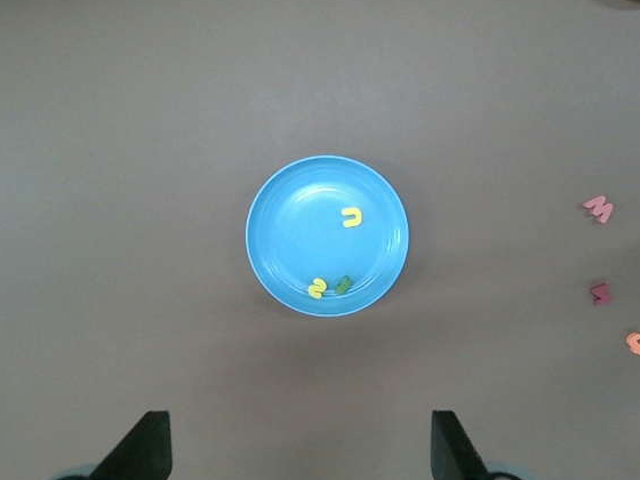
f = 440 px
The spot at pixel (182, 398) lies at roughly 59.6cm from the camera.
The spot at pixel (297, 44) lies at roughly 53.6cm from the camera.
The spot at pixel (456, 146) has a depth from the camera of 54.5cm.
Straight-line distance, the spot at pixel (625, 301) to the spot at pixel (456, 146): 30.1cm.
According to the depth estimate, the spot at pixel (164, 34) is 54.0cm from the camera.
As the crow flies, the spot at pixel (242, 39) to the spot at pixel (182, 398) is 46.8cm.
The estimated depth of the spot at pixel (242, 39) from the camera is 53.7cm.
